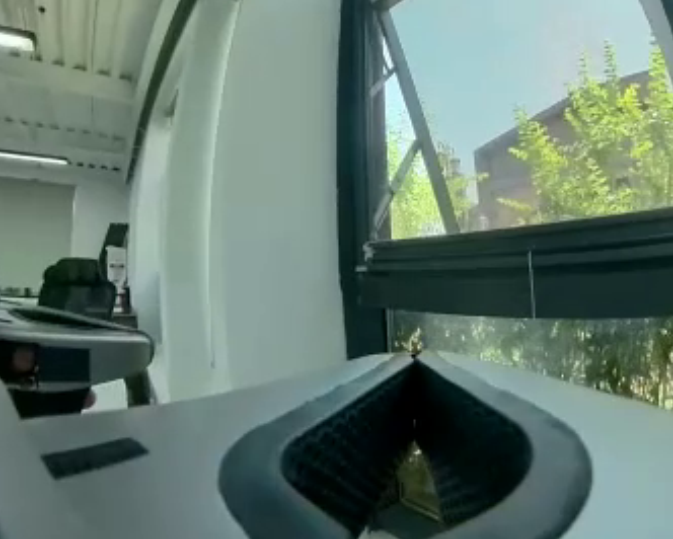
the point at <290, 157> further from lens than the point at <189, 213>
Answer yes or no. No
Tell me the distance from the viewpoint to the point at <357, 343>. Give it in millimeters. ~685 millimeters
ok so the point at <560, 236> and the point at <288, 181>, which one is further away from the camera in this shot The point at <288, 181>
What's the range from the camera to the point at <183, 298>? Give it in millimeters. ~1297 millimeters
How far from the camera would you say the point at <142, 195> is? Give it in millimeters. ~2728 millimeters
Please compute the straight-line distance between the point at <142, 195> and the point at <189, 213>. Give it in millimeters. ~1908 millimeters
how far away is the point at <290, 157> from the point at <357, 343>
Give it in millimeters. ~414 millimeters
